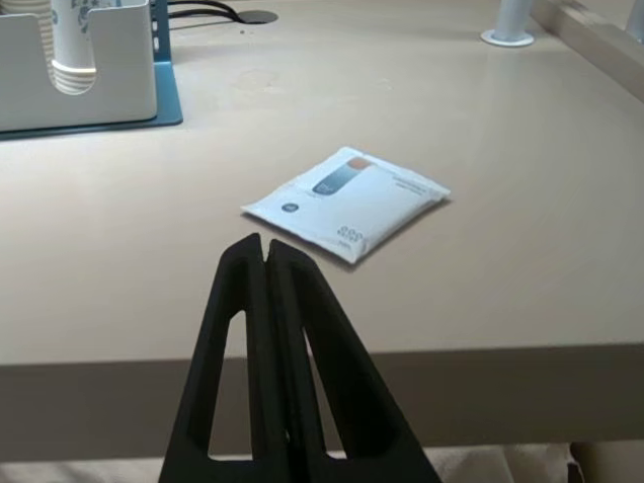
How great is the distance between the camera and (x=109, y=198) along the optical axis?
1.587ft

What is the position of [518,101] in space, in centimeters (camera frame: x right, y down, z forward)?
(18.0, -12.9, 67.0)

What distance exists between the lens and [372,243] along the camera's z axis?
17.74 inches

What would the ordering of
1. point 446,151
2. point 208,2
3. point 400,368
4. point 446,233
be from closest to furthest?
point 400,368, point 446,233, point 446,151, point 208,2

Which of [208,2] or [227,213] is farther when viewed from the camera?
[208,2]

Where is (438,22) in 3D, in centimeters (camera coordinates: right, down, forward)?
(13.6, -26.4, 85.7)

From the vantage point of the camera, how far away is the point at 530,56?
76.8 cm

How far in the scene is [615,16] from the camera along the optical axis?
0.868 m

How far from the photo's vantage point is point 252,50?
75.7 centimetres

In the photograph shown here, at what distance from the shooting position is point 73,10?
527mm

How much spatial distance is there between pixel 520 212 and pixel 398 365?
0.592 feet

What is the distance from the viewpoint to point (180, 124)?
0.598m

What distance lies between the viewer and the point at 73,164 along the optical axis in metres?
0.524

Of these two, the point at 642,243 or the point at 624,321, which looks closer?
the point at 624,321

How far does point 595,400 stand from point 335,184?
0.225 metres

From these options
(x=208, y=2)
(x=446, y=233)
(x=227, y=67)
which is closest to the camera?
(x=446, y=233)

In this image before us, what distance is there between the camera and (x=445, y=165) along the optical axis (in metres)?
0.556

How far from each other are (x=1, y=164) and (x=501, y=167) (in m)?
0.407

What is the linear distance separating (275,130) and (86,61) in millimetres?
174

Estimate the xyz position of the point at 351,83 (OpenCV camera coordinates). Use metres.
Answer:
(0.026, -0.157, 0.688)

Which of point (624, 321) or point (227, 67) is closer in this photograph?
point (624, 321)

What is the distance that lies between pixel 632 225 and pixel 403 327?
0.680ft

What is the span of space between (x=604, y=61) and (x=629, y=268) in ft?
1.187
